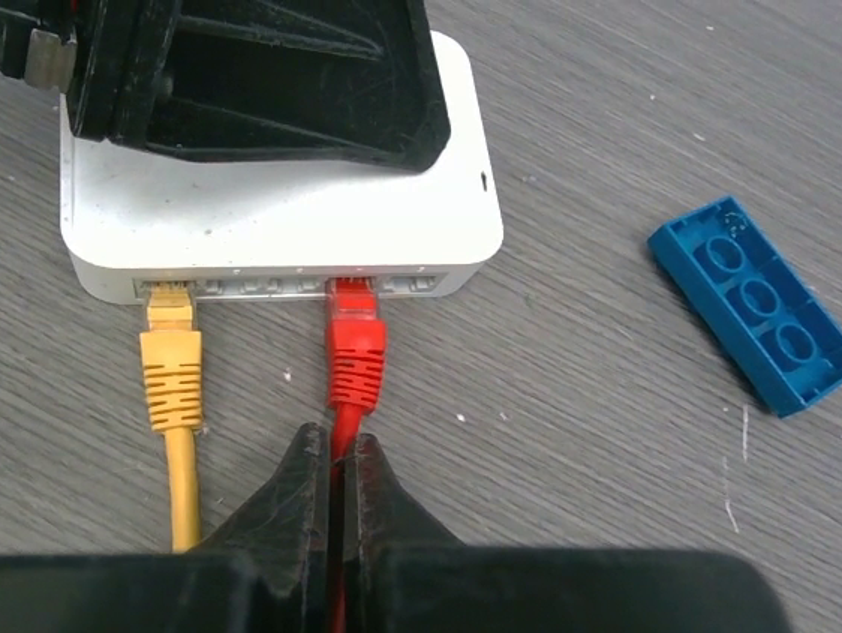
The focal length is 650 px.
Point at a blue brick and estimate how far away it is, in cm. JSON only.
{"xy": [784, 341], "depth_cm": 19.2}
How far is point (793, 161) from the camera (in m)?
0.239
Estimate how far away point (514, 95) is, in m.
0.219
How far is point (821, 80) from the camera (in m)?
0.264
